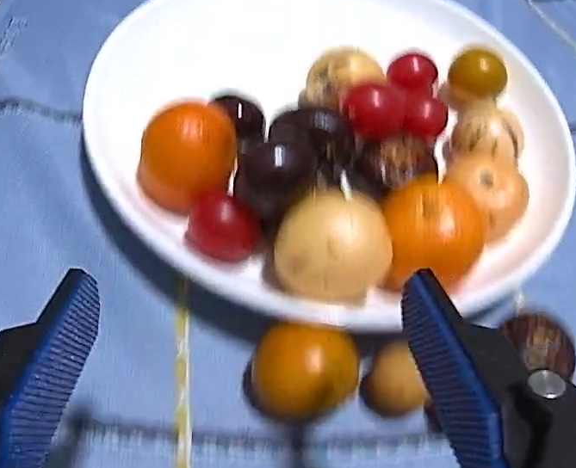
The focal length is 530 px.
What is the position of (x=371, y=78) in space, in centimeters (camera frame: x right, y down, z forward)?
(4.2, -7.6, 25.2)

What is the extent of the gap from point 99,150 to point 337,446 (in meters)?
0.156

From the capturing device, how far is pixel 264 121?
24.9 cm

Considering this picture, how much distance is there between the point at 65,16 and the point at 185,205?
204 millimetres

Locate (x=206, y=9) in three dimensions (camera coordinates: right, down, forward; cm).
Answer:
(-5.0, -13.8, 30.1)

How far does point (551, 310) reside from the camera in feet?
0.778

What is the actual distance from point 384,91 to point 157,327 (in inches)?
5.66

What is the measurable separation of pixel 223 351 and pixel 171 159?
0.262 ft

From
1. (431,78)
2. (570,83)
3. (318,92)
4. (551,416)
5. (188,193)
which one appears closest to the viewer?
(551,416)

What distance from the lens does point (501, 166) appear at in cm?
23.2

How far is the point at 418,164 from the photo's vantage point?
23.9 cm

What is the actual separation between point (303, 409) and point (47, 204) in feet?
0.493

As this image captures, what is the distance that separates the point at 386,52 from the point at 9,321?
268mm

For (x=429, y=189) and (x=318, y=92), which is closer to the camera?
(x=429, y=189)

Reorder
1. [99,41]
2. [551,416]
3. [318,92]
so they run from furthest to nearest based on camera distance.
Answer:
[99,41] > [318,92] > [551,416]

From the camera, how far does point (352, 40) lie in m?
0.324

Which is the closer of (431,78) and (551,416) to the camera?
(551,416)

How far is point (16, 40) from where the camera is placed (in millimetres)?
300

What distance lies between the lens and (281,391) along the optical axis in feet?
0.577

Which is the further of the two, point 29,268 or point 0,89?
point 0,89

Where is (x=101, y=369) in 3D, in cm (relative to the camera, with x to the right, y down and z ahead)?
(-7.2, 5.6, 19.6)

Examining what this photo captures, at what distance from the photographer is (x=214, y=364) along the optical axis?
0.672 feet

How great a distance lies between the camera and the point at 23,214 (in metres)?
0.228
